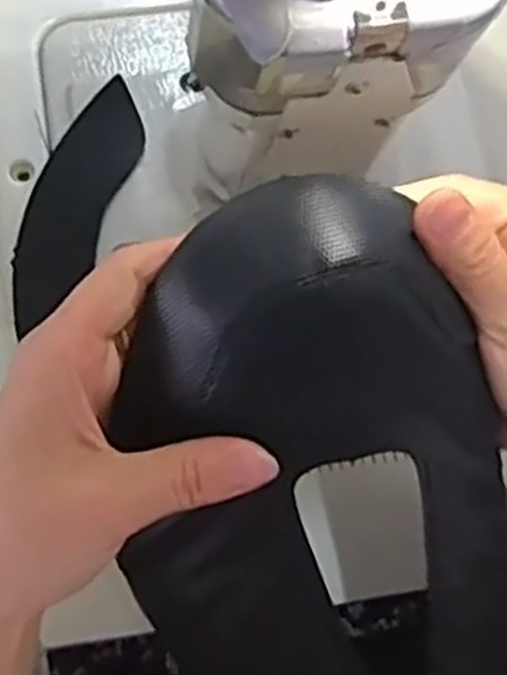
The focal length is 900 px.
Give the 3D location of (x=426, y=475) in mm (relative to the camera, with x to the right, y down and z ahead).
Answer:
(54, 42, 296)

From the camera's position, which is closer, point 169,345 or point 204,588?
point 169,345

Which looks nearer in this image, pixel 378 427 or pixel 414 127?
pixel 378 427

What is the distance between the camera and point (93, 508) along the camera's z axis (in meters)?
0.270

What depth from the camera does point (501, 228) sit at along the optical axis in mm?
301

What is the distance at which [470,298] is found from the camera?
0.292 m

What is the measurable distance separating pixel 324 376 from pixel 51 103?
8.84 inches

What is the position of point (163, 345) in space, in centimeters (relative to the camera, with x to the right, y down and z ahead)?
(-2.8, 0.2, 28.4)

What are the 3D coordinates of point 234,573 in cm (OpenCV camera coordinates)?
(-0.7, 7.7, 30.9)

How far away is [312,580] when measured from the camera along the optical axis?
0.303 m

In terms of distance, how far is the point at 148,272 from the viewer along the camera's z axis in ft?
0.921

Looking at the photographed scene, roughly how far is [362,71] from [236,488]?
14.0 cm

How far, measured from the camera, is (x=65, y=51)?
0.429 metres

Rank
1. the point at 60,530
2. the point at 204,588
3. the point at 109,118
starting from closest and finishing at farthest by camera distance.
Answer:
1. the point at 60,530
2. the point at 204,588
3. the point at 109,118

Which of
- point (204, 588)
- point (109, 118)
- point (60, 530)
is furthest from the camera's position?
point (109, 118)

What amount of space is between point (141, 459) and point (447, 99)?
0.862ft

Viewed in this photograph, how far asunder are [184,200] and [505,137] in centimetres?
16.4

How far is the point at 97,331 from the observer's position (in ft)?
0.920

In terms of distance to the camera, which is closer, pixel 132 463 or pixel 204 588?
pixel 132 463

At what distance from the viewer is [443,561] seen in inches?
11.99

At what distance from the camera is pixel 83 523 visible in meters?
0.270

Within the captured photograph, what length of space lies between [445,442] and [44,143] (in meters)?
0.244

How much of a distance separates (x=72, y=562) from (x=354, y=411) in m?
0.097
